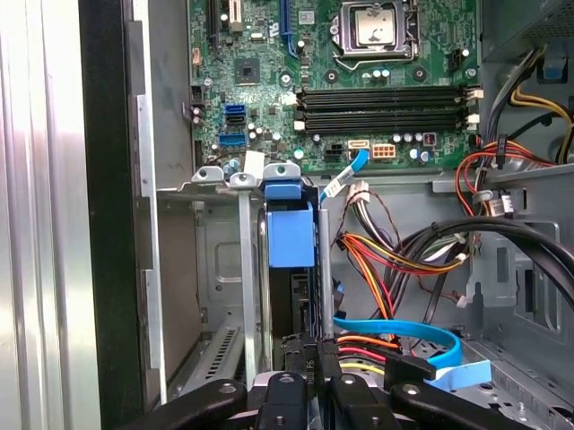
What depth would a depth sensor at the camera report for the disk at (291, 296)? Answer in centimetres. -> 17.2
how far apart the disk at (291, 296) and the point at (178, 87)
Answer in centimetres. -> 19.6
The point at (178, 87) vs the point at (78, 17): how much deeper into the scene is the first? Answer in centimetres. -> 12.8
